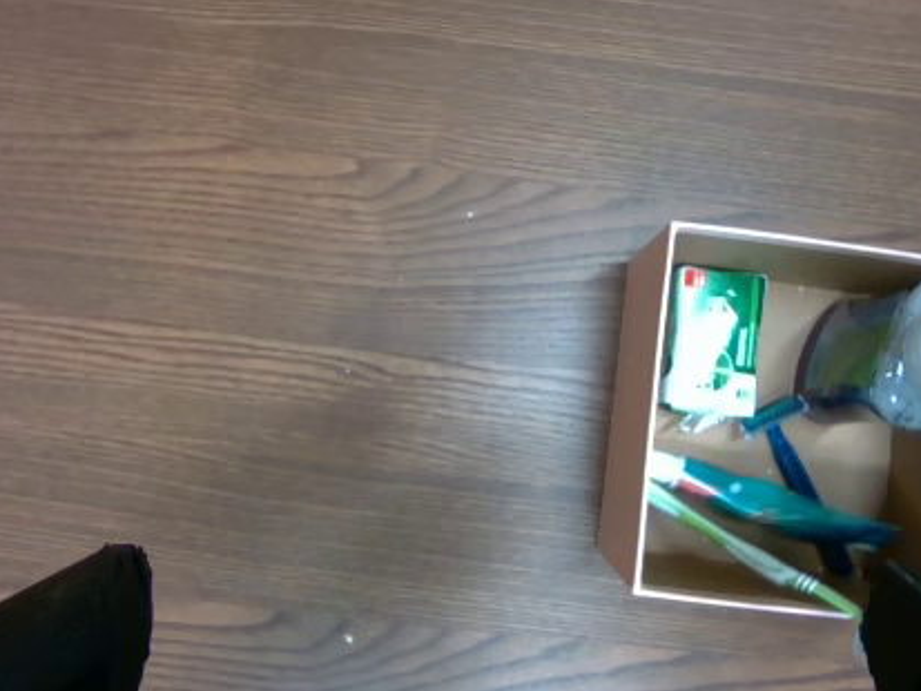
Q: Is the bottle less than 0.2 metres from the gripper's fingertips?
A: no
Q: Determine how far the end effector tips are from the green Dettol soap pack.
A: 0.367 metres
